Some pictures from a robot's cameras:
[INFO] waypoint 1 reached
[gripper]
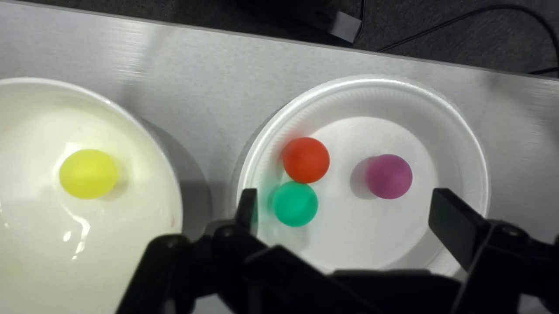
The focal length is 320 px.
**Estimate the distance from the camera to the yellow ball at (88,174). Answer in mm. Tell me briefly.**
Estimated at 252 mm.

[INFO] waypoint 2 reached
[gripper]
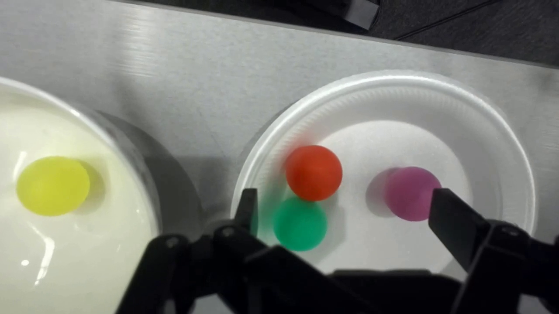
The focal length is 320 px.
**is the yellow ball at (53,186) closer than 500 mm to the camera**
Yes.

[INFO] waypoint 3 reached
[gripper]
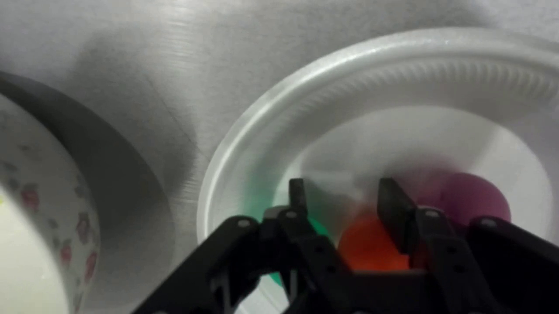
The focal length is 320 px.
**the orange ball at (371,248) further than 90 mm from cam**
Yes.

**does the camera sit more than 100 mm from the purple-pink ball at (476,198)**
Yes.

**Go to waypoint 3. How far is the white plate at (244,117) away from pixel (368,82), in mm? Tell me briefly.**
Estimated: 62 mm.

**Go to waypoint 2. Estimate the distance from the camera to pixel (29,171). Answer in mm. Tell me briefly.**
Around 209 mm.

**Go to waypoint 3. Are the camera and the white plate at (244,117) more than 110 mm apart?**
Yes.

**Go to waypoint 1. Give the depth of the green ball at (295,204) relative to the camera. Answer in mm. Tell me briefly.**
About 277 mm from the camera.

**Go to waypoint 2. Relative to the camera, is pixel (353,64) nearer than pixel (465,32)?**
Yes.

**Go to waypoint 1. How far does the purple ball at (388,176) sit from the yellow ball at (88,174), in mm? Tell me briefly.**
About 246 mm, straight-line.

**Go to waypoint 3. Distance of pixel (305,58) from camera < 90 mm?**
No.

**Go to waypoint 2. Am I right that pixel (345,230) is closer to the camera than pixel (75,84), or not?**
No.

